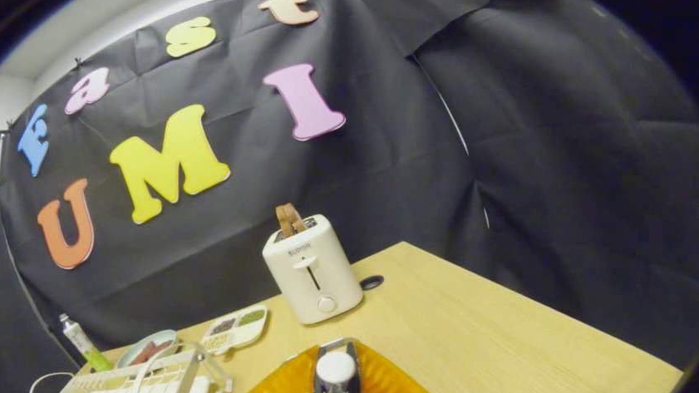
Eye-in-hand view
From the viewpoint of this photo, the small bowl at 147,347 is 41.2 cm away.
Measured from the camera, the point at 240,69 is 76.3 cm away.
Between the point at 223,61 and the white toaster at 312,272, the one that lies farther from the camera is the point at 223,61.
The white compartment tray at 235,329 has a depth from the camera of 43.2 cm.
